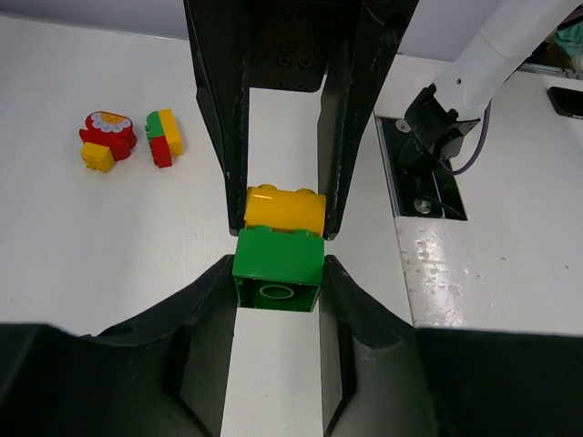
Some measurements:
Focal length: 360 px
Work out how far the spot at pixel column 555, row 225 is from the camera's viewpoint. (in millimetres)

Approximately 593 mm

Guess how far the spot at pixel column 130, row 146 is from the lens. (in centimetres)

Approximately 50 cm

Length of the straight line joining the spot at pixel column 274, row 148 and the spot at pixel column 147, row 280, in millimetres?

Approximately 272 mm

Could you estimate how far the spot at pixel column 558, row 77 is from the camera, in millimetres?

Approximately 810 mm

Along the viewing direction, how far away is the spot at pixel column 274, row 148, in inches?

Approximately 22 in

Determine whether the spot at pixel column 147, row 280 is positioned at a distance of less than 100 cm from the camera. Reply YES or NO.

YES

